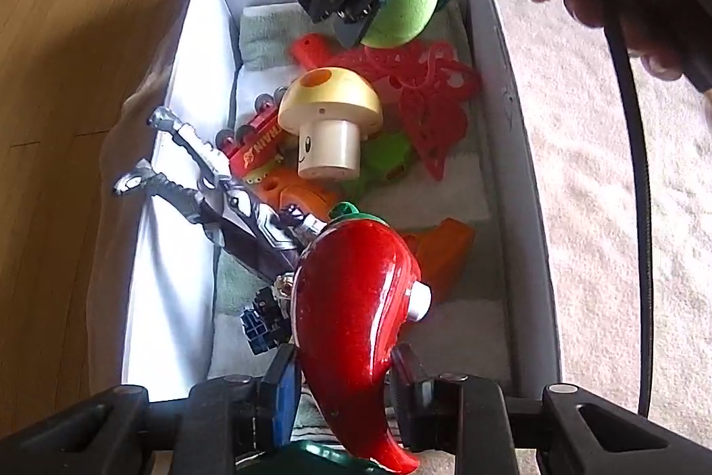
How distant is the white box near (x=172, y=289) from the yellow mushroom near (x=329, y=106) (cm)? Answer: 14.0
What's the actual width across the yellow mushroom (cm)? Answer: 5.3
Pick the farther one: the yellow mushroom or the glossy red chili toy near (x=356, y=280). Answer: yellow mushroom
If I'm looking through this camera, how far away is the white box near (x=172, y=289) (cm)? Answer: 27.5
